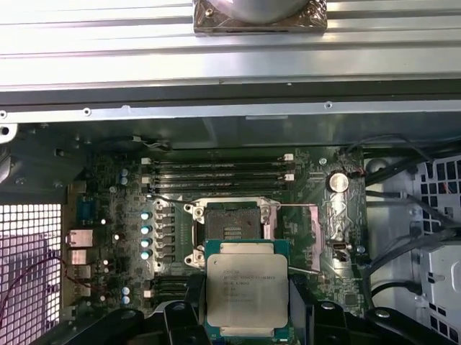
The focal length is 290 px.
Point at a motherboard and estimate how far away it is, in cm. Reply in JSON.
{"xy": [153, 208], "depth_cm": 30.7}
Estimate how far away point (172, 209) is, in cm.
30.3
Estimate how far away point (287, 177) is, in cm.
29.0
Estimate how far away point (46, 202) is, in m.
0.251
